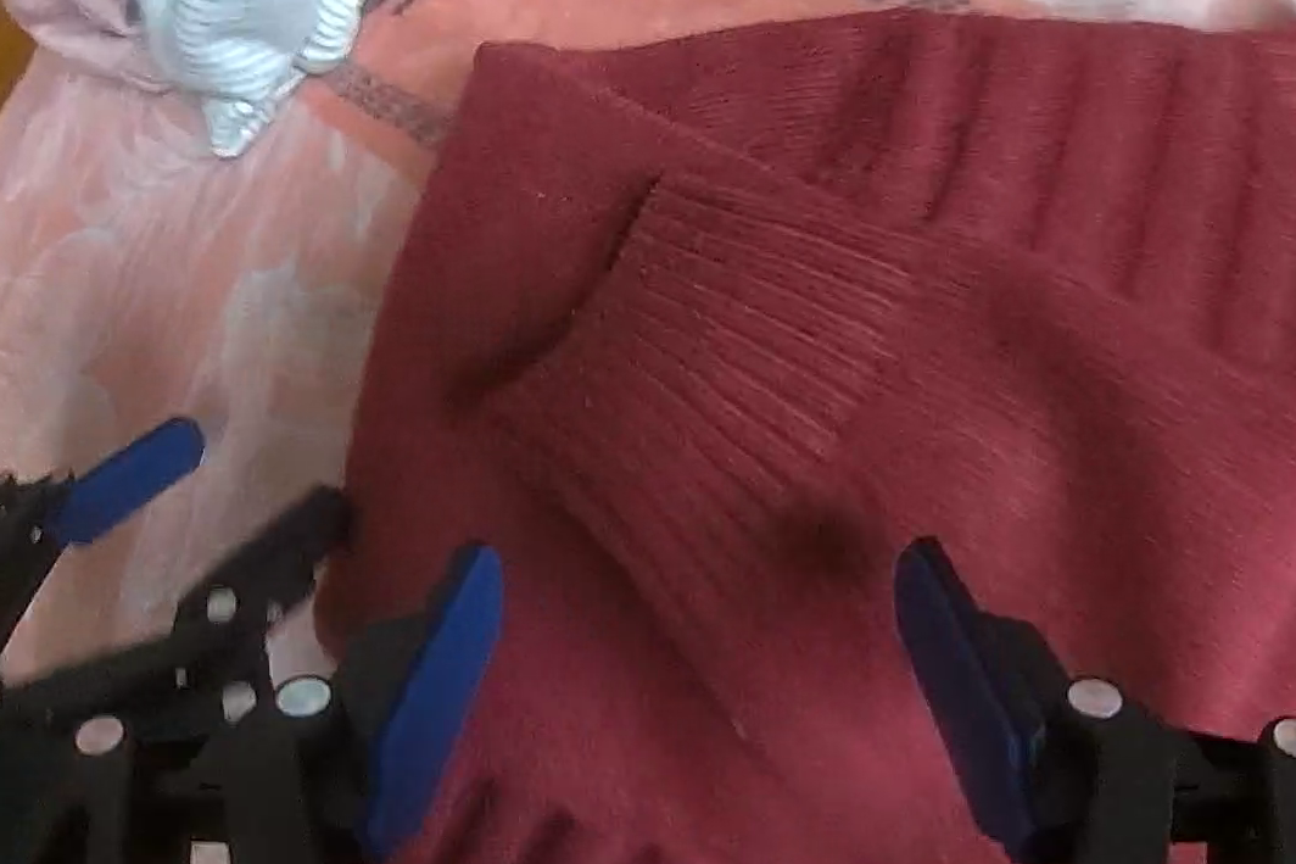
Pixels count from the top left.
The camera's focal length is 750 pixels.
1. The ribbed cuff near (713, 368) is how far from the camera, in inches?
5.9 in.
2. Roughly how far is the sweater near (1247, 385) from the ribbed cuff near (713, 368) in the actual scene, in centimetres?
11.1 cm.
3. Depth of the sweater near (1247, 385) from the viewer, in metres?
0.121 m.
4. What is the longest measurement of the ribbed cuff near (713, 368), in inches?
3.4 in.
